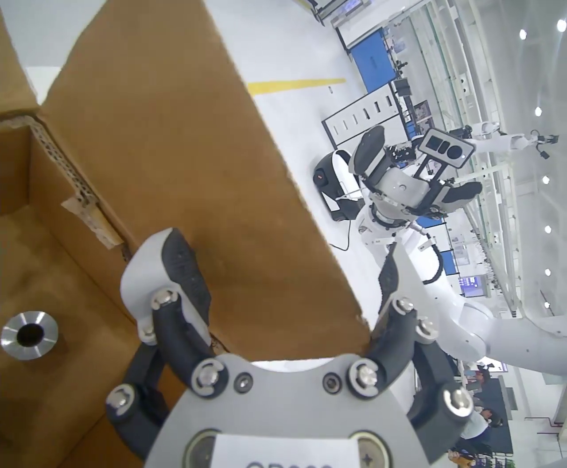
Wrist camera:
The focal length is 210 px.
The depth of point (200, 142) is 9.7 centimeters.
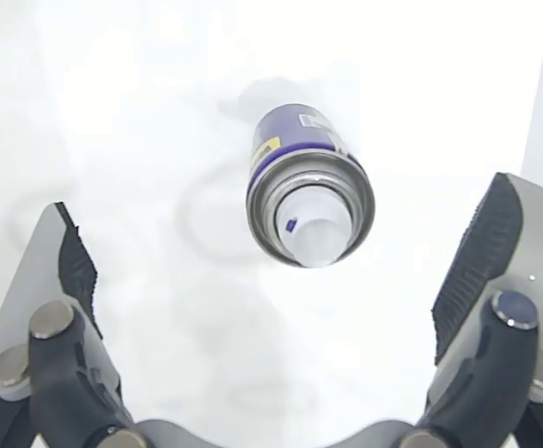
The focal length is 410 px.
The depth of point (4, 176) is 23.0 centimeters.
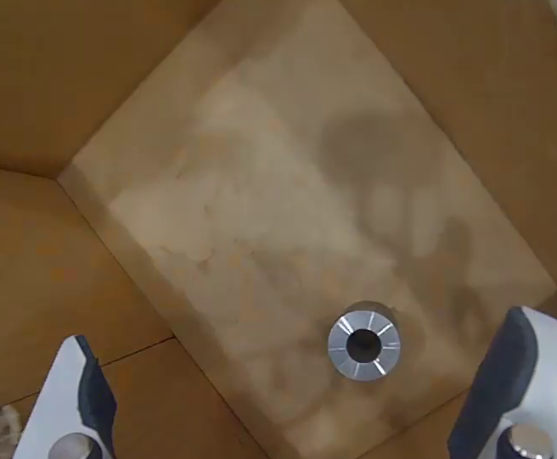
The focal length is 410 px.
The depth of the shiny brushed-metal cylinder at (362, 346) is 21.0 centimeters.
